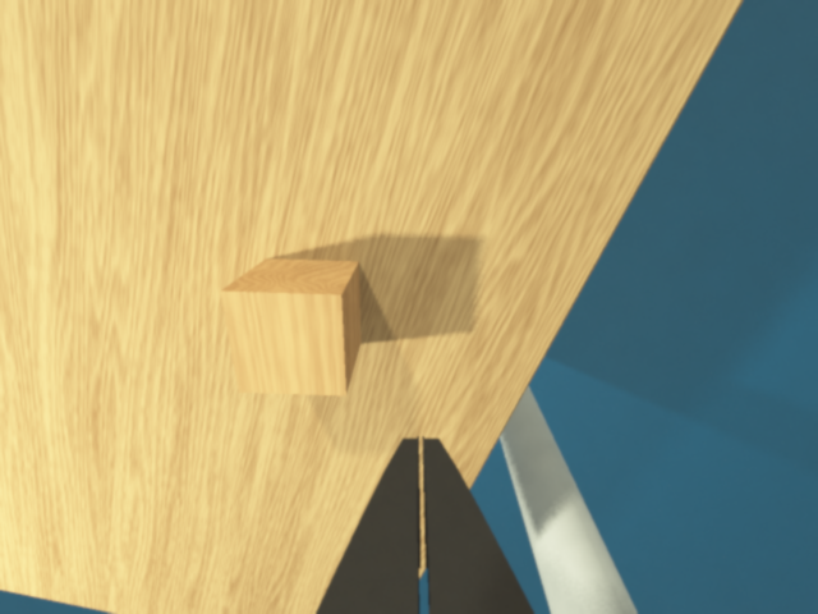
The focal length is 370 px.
* **the block height off gripper centerline, wrist view (cm; positive means up):** +3
* **the point at (x=412, y=145) height off gripper centerline, wrist view (cm; use signs: + is up):** +9
* **the point at (x=289, y=456) height off gripper centerline, wrist view (cm; use signs: + is up):** -7
* **the point at (x=253, y=512) height off gripper centerline, wrist view (cm; count up as positive):** -12
